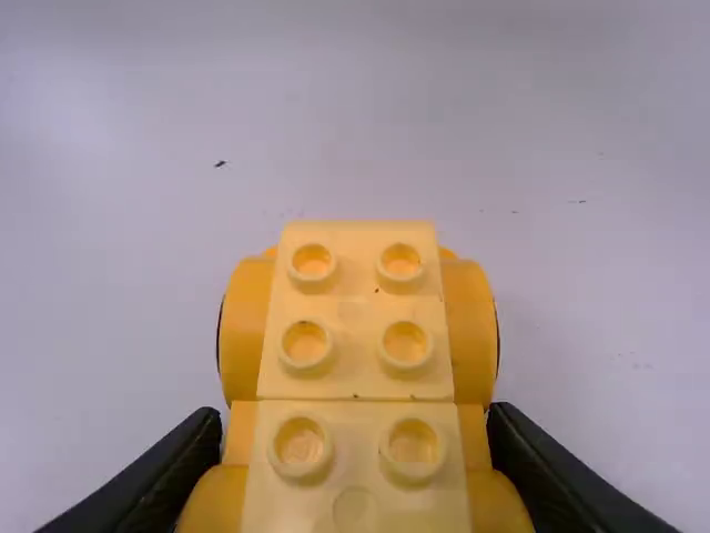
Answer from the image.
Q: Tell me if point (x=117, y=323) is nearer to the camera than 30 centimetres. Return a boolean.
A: true
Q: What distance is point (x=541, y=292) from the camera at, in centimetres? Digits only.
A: 12.8
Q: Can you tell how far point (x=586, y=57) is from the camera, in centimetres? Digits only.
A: 20.4
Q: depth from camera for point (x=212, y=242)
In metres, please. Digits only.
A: 0.139
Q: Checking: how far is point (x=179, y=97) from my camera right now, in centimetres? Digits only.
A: 18.5
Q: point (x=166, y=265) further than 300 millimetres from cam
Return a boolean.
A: false
